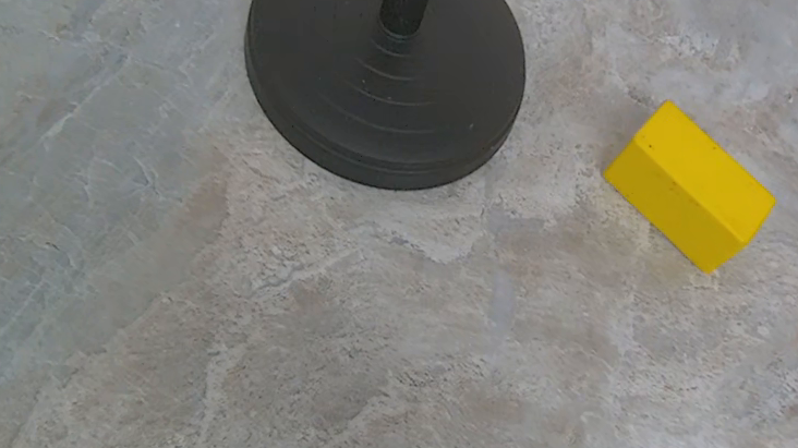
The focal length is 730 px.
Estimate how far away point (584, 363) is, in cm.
26.3
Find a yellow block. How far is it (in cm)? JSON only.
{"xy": [672, 171], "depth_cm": 27.4}
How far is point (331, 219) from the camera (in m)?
0.260
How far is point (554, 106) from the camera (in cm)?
30.5
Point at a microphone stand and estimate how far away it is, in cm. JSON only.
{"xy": [381, 25], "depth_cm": 27.3}
